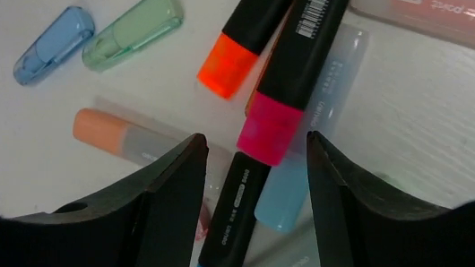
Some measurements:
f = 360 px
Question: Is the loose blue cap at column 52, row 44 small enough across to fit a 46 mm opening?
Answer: Yep

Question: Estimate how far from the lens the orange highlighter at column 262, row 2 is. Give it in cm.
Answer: 19.3 cm

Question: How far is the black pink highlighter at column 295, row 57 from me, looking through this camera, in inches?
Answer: 6.8 in

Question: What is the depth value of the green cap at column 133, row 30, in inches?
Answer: 9.0 in

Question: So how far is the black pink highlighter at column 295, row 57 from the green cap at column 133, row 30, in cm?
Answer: 11.6 cm

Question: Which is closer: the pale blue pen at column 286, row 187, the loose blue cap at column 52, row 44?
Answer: The pale blue pen

